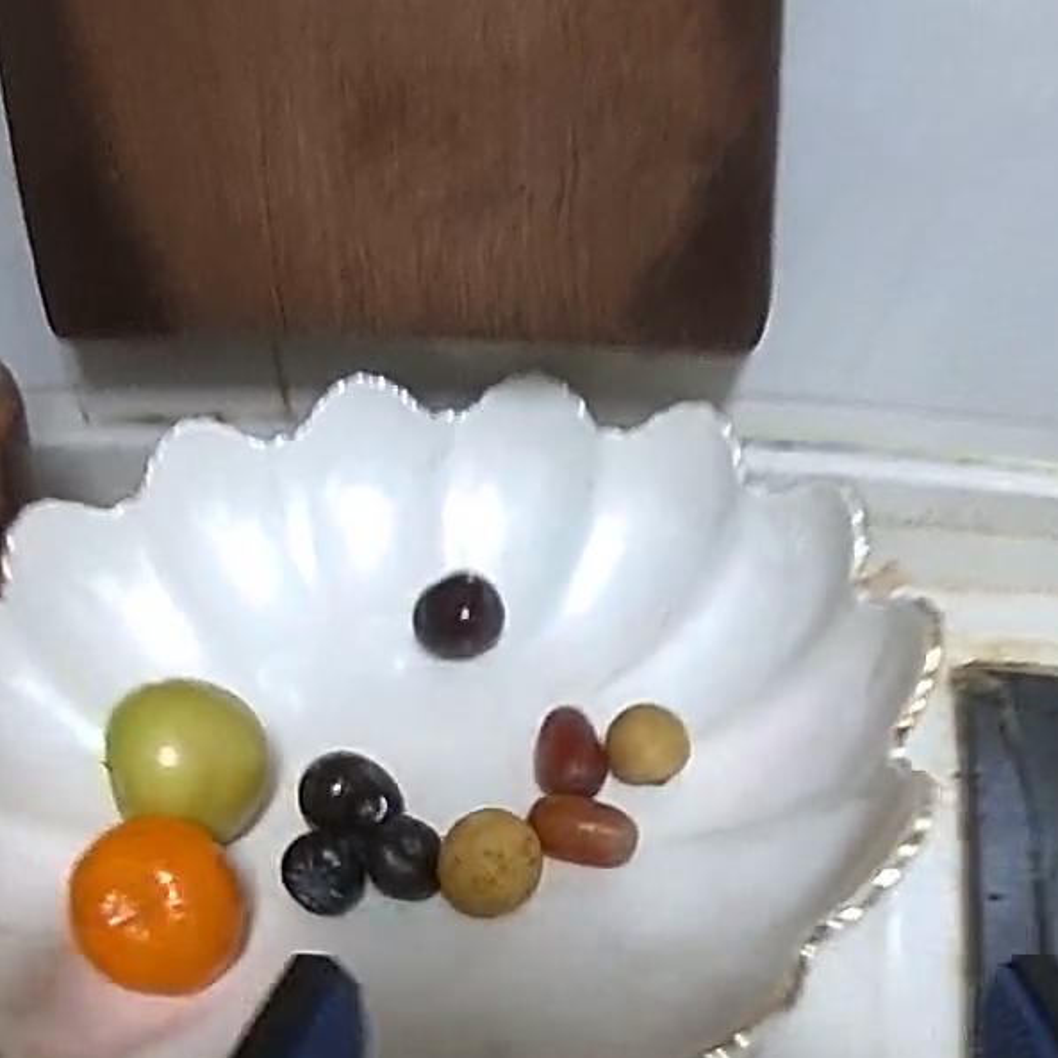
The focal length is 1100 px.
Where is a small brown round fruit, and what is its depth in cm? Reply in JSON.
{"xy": [491, 862], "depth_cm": 26.6}
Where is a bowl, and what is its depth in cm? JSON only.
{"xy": [659, 573], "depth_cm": 35.6}
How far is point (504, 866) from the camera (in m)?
0.266
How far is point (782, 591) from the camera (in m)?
0.325
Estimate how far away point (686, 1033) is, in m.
0.217
